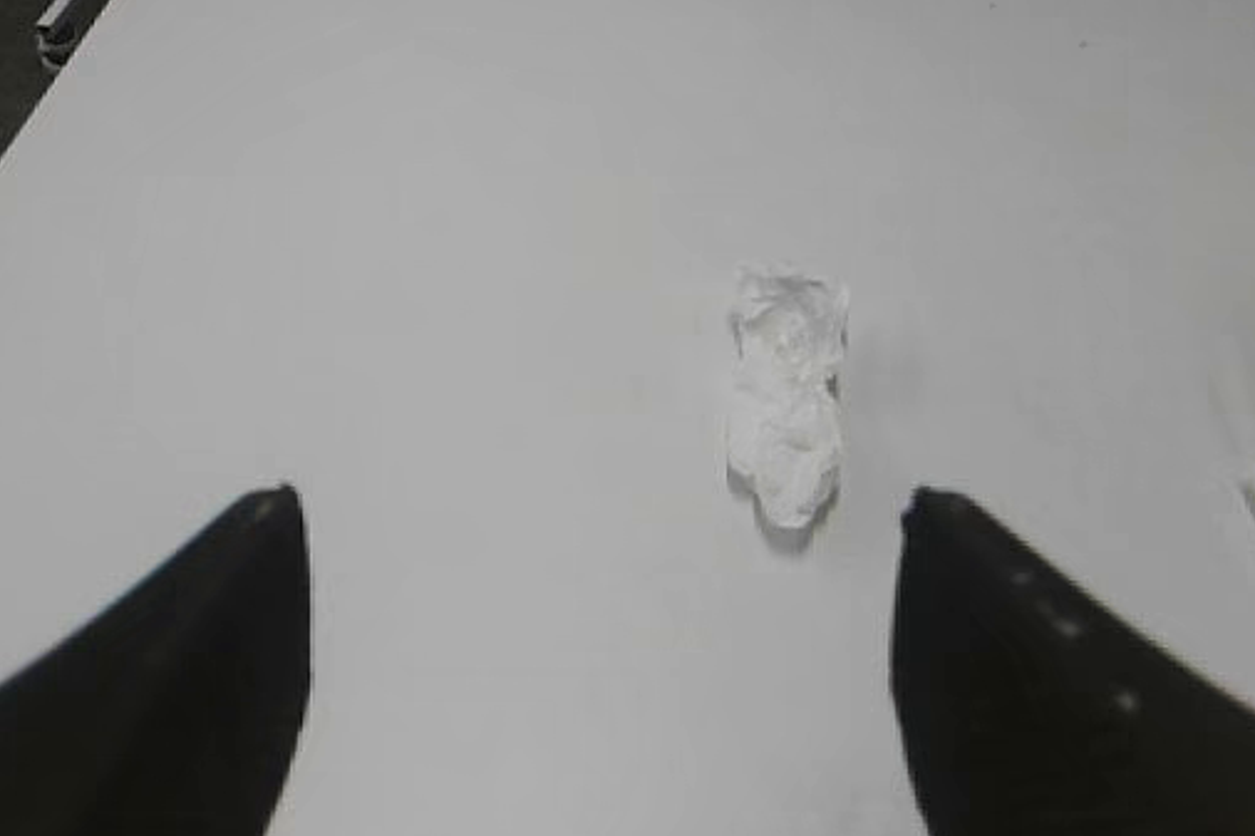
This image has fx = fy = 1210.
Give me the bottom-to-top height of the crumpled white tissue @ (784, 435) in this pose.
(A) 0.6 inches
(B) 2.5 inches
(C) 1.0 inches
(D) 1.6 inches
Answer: C
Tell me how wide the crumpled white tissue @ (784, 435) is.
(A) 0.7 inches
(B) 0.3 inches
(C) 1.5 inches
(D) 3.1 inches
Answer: C
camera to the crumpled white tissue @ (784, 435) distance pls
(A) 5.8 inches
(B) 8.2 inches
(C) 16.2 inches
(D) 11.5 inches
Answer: C
